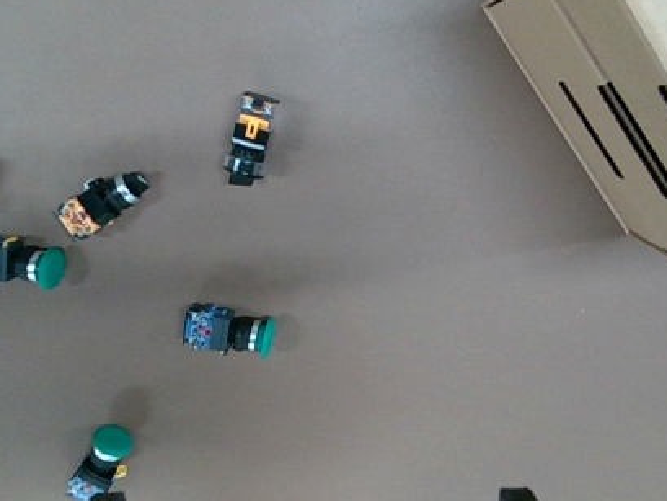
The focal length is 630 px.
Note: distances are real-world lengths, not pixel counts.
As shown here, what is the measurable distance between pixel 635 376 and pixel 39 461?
23.56 inches

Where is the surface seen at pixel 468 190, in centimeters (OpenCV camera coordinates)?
(12.0, -5.3, 55.6)

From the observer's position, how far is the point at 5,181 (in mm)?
564

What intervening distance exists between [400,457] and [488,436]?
91mm

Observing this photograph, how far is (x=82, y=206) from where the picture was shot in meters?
0.541

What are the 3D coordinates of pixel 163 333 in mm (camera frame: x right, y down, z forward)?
(-159, 79, 598)

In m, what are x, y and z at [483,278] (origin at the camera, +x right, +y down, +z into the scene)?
(0.138, 0.026, 0.577)

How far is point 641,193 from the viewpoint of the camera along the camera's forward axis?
1.468 ft

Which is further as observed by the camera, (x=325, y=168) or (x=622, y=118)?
(x=325, y=168)

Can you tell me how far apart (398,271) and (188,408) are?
24.7cm

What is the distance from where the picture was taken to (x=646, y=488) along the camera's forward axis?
63.2cm

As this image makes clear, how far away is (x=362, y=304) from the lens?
0.586 meters

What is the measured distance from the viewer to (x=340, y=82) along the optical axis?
53.4 centimetres

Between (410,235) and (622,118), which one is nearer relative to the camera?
(622,118)

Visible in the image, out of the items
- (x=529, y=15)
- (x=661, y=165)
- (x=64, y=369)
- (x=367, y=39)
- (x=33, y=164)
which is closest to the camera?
(x=661, y=165)

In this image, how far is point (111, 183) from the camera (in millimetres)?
542

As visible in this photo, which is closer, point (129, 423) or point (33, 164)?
point (33, 164)

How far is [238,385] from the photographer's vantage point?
611 millimetres

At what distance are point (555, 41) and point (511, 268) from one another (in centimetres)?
22.7

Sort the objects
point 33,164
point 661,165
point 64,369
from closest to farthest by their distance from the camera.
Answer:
1. point 661,165
2. point 33,164
3. point 64,369

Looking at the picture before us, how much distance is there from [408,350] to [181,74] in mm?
319

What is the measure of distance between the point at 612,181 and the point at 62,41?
18.33 inches

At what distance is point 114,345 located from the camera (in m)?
0.602
